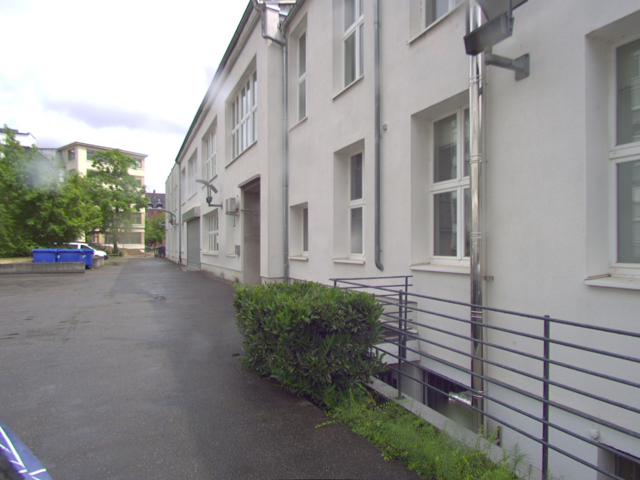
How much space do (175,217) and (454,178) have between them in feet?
107

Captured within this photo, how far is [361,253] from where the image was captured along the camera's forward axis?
8679mm

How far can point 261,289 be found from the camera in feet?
39.6

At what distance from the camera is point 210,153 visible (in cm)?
2145

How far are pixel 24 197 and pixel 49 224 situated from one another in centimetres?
259

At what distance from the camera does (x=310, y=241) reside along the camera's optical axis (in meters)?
11.8

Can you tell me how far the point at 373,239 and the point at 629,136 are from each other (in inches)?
165

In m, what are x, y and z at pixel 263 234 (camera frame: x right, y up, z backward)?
(-1.69, 0.16, -11.95)

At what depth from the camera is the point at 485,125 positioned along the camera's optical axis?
5.01 meters

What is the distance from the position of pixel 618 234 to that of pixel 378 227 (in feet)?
12.1

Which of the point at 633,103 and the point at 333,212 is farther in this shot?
the point at 333,212

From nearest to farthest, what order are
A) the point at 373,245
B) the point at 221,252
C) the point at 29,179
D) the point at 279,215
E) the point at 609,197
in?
the point at 609,197, the point at 373,245, the point at 279,215, the point at 221,252, the point at 29,179

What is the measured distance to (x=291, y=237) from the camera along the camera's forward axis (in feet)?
37.7

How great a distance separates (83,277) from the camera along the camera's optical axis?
18.8 meters

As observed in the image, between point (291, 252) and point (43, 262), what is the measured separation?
15.3m

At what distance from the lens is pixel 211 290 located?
12.5 m

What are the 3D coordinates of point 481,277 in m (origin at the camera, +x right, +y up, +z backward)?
(1.98, -0.45, -4.89)

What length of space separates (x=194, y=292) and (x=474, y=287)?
8912mm

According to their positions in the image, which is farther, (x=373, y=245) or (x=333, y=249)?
(x=333, y=249)

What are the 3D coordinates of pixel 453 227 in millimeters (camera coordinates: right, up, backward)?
(2460, 217, -7373)

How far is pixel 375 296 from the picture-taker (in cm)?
751

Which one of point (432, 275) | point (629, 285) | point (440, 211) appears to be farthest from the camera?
point (440, 211)

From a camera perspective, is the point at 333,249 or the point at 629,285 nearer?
the point at 629,285
